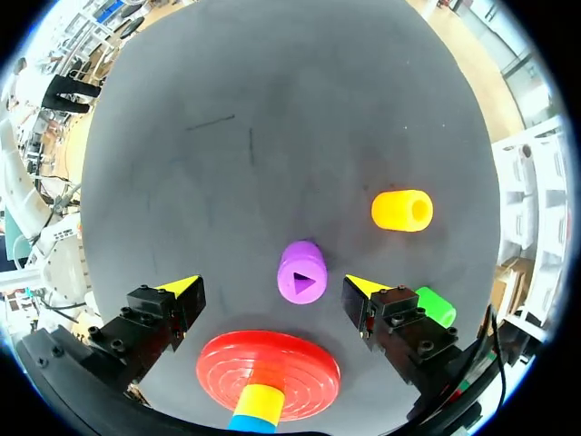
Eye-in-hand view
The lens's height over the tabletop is 160 millimeters.
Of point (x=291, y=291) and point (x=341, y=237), point (x=341, y=237) is lower.
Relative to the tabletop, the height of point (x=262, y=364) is 25 millimeters.
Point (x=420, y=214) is 51 millimeters above the tabletop.
